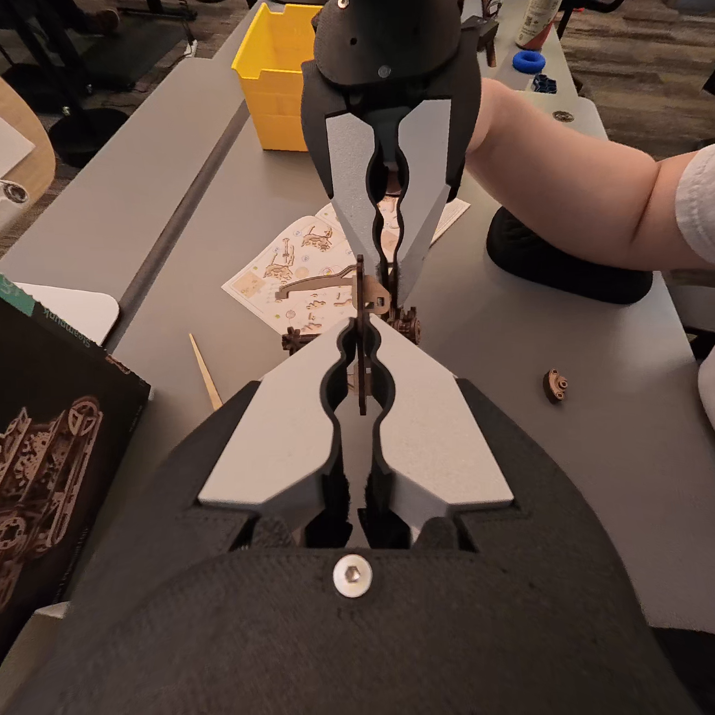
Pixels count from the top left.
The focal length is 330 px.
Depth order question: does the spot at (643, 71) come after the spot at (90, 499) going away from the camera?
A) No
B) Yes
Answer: B
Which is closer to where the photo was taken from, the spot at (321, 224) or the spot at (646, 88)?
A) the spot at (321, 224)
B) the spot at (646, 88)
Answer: A
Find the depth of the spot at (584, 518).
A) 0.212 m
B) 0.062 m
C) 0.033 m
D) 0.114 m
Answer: B
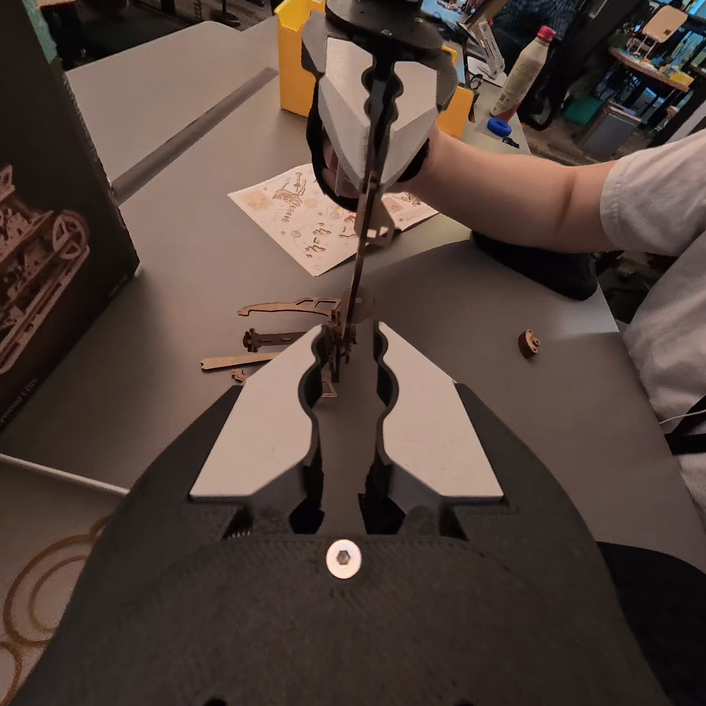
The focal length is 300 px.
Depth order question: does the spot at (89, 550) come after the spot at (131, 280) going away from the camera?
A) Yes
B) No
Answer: B
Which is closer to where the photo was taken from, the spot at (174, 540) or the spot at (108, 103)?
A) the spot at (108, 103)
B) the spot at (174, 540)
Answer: B
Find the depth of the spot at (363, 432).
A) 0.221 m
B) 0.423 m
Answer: A
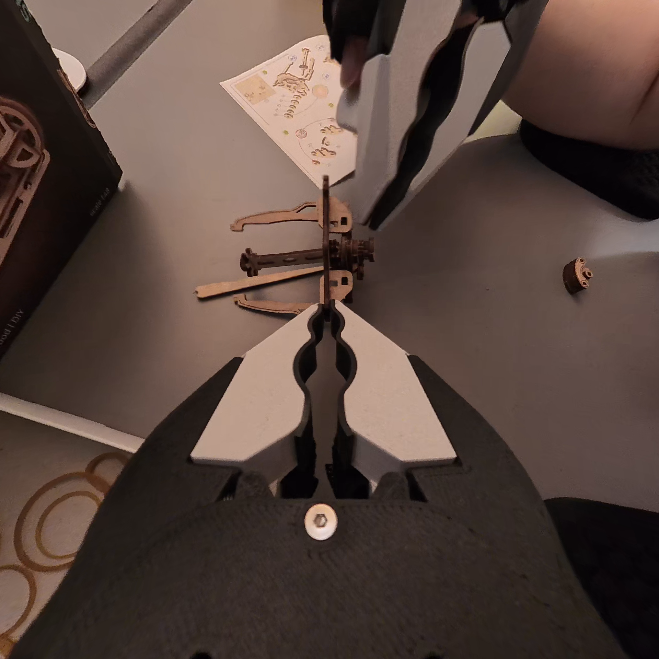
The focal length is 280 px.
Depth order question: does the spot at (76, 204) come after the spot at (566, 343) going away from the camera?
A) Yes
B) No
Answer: B
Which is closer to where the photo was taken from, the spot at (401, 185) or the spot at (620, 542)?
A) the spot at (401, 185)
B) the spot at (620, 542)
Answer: A
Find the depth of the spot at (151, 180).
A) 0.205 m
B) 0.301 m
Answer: A
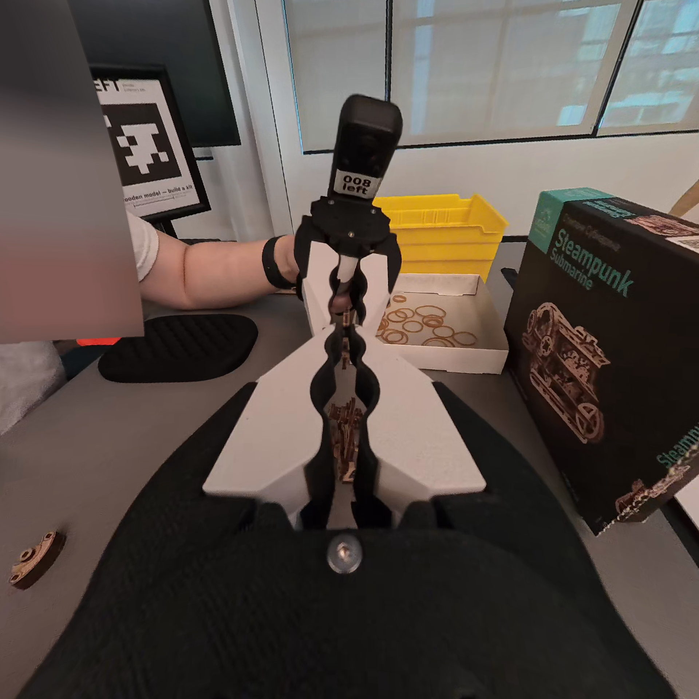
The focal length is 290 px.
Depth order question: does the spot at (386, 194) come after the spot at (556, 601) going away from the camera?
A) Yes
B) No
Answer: A
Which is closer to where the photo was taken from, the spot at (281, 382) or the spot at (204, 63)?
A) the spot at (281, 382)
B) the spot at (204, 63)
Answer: A
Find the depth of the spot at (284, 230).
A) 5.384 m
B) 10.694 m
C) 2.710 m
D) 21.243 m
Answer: C
